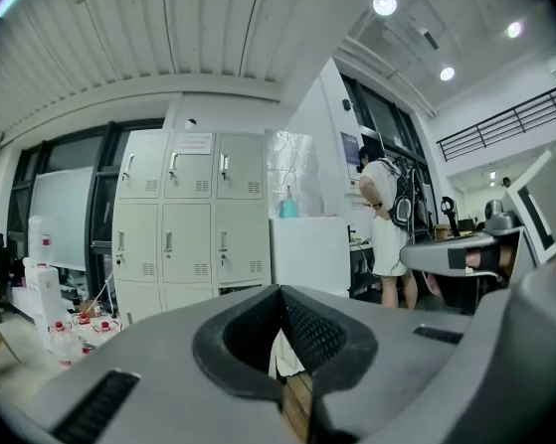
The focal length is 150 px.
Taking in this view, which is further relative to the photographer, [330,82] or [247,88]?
[330,82]

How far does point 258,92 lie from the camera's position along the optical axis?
1321 millimetres

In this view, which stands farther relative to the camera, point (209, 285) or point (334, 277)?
point (334, 277)

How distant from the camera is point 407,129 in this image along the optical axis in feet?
9.941

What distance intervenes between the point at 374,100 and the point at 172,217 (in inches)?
195.83

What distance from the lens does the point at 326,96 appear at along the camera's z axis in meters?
1.725

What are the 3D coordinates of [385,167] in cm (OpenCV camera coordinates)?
(78.8, -39.2, 91.5)

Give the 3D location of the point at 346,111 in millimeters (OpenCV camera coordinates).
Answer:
(1040, -1658, 1810)

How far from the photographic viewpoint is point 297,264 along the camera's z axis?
821 millimetres

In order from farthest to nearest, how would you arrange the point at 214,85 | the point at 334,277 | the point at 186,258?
1. the point at 214,85
2. the point at 334,277
3. the point at 186,258

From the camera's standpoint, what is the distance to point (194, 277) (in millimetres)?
705

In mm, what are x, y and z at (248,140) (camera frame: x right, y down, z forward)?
(-188, -508, 850)

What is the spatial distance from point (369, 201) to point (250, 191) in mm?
817

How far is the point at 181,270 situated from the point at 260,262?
419 mm

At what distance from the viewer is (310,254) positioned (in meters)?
0.849

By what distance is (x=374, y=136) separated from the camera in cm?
228.7

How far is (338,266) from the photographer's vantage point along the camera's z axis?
0.901 metres

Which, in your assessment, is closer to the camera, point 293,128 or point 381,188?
point 381,188

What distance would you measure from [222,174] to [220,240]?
369mm

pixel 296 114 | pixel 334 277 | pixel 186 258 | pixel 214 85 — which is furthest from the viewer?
pixel 296 114

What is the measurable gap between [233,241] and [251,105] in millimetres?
1505

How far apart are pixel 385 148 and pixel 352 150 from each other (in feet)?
4.892

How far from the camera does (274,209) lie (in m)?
0.936
